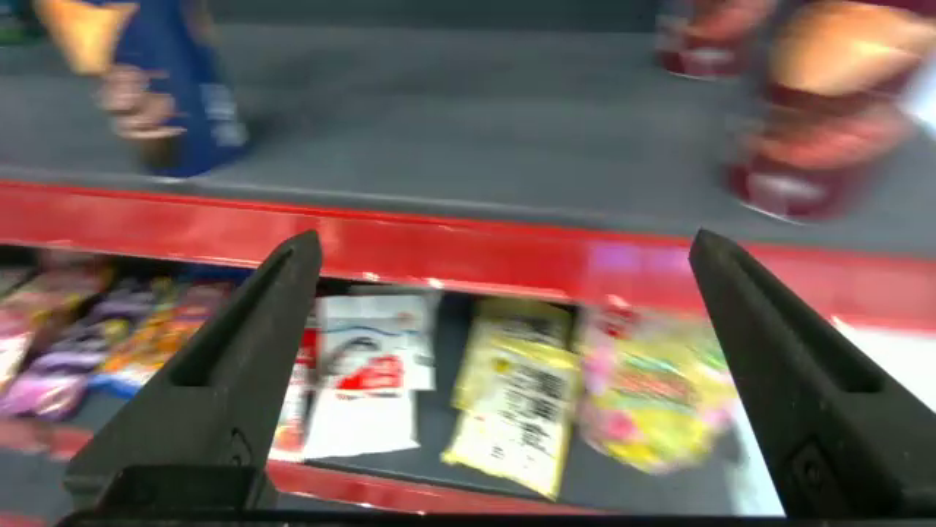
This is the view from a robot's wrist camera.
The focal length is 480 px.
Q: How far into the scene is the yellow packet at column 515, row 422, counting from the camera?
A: 23.3 inches
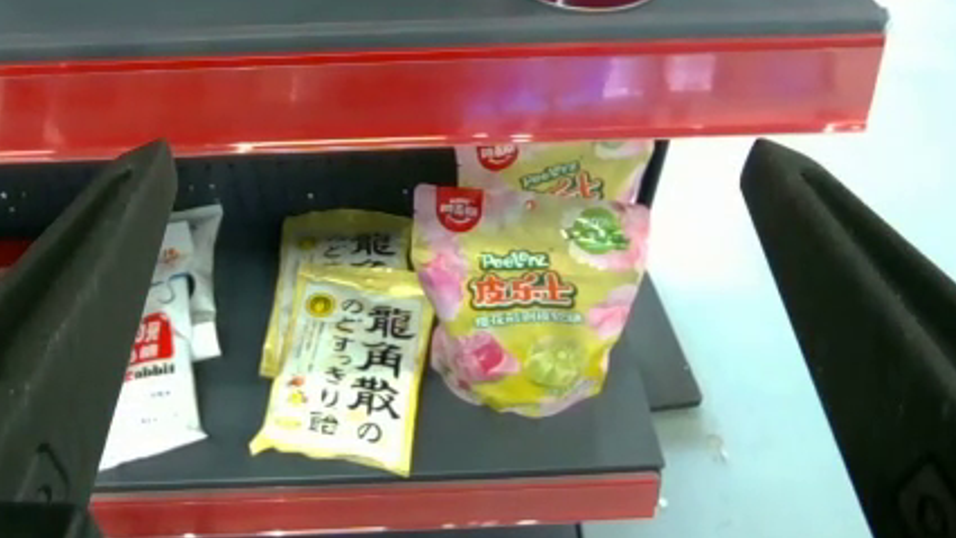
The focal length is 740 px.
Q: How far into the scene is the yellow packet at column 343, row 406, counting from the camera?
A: 24.2 inches
